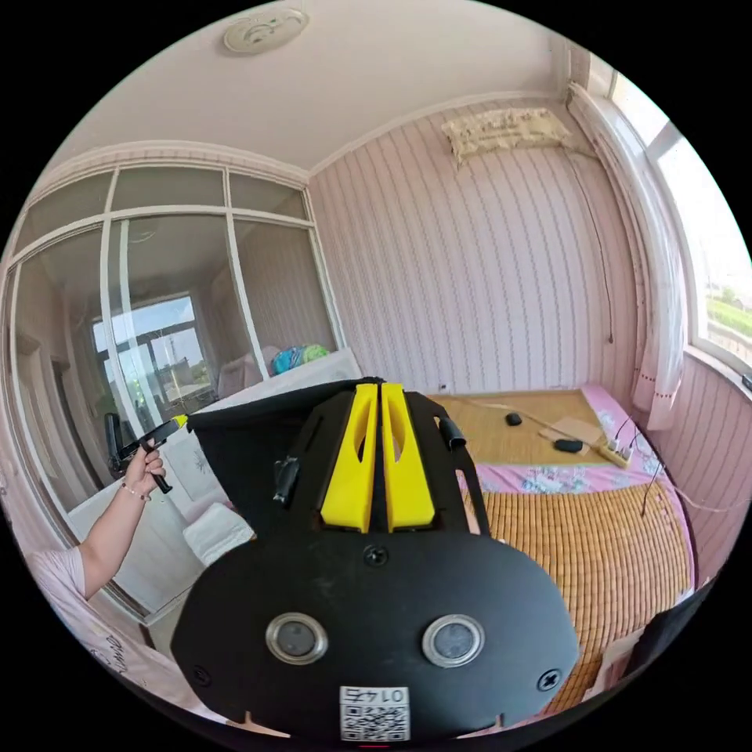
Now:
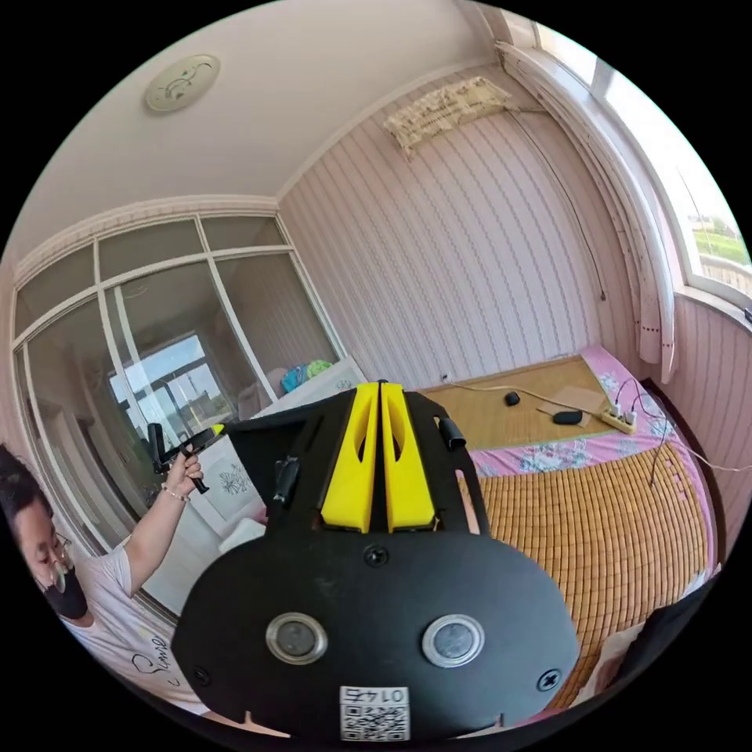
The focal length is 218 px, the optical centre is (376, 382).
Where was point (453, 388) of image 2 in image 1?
[451, 400]
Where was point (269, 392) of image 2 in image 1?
[261, 369]
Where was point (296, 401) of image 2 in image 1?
[288, 384]
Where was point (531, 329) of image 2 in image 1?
[537, 356]
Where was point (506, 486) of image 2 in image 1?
[509, 503]
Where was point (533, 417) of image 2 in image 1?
[534, 439]
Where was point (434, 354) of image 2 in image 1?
[437, 362]
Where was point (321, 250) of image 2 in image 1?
[343, 234]
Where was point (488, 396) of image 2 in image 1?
[489, 413]
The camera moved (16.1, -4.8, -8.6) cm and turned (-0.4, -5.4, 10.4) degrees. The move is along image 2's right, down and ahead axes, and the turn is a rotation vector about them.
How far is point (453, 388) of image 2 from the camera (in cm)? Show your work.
Match in image 1: (451, 400)
Lens distortion: small
With the camera's turn undone = (451, 400) rotated by (0.4, 5.4, -10.4) degrees = (477, 383)
Disparity in x = 477 - 453 = 24 px
Pixels from centre = 477 - 376 = 101 px
Depth = (focal length * move right - pixels from centre * move ahead) / disparity = (218 * 16.1 - 101 * (-8.6)) / 24 = (3509.8 - (-868.6)) / 24 = 4378.4 / 24 = 182.4 cm
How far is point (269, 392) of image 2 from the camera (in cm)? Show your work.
Match in image 1: (261, 369)
Lens distortion: too large to triangulate
Depth ≈ 173.7 cm
